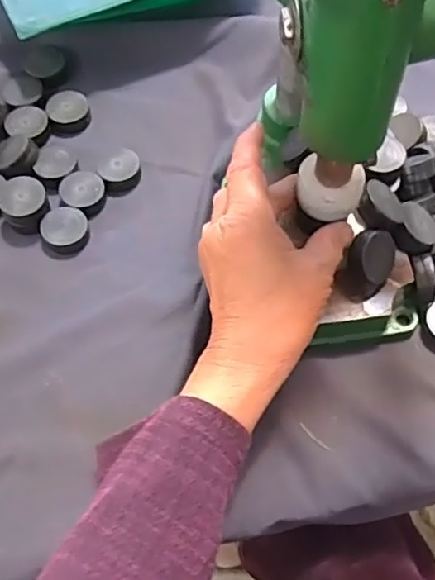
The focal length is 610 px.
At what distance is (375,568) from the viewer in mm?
393

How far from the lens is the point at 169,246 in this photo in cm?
44.6

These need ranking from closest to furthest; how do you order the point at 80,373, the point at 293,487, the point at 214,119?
the point at 293,487
the point at 80,373
the point at 214,119

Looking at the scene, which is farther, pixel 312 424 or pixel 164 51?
pixel 164 51

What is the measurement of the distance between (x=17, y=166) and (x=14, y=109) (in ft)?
0.18

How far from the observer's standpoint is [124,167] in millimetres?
468

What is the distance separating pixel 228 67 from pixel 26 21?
15.9cm

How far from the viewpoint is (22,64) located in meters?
0.53

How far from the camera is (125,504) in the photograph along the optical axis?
28.8 centimetres

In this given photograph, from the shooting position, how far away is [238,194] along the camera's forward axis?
33.4 cm

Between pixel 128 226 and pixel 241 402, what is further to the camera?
pixel 128 226

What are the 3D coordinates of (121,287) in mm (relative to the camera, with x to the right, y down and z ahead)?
(-68, -2, 436)

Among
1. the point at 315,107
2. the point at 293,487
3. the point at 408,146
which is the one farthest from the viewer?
the point at 408,146

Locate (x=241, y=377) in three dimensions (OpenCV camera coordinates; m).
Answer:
(0.012, 0.045, 0.307)

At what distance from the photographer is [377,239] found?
0.37m

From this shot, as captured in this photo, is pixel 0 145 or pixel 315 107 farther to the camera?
pixel 0 145

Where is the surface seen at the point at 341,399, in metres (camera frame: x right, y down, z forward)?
(0.080, 0.070, 0.383)

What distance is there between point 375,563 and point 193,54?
42.4 centimetres

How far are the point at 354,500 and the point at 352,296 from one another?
0.415ft

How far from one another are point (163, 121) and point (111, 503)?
0.32 m

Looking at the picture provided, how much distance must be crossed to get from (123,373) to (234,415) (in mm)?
123

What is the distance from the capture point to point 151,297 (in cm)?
42.9

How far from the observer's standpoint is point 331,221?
1.189 ft
